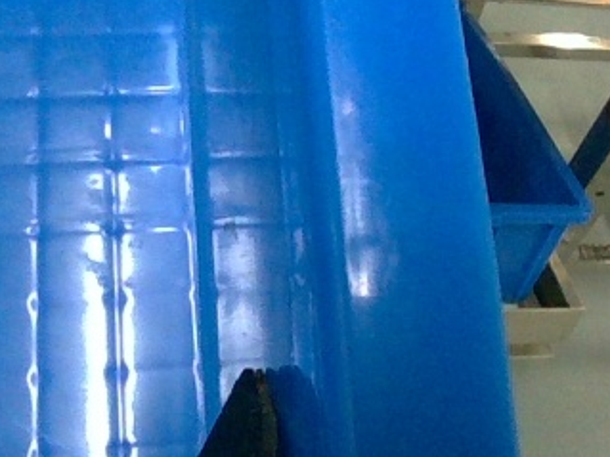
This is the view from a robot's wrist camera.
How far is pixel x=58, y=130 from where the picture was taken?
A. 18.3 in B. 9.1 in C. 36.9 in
B
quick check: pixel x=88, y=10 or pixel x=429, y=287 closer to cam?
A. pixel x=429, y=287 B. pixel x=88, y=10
A
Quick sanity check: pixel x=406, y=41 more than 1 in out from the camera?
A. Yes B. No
A
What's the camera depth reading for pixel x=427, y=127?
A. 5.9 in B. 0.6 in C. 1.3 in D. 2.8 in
D
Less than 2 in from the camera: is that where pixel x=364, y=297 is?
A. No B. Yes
A
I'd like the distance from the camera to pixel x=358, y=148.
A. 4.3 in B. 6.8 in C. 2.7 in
C
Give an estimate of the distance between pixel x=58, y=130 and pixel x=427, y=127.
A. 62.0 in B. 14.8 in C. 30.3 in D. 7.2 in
D
